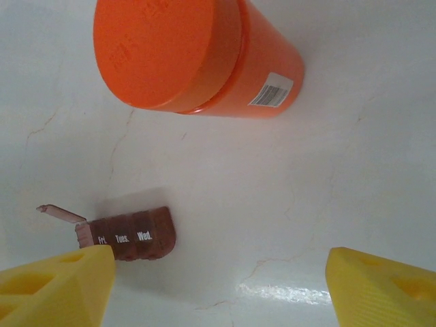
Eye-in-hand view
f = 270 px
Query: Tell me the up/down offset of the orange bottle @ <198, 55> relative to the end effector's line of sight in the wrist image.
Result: 6.6 centimeters up
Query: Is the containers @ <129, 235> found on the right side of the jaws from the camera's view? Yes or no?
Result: No
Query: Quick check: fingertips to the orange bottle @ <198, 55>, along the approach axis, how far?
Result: 1.1 centimeters
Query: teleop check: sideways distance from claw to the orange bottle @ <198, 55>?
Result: 0.7 centimeters left
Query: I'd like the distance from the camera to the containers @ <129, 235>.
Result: 22.7 centimeters
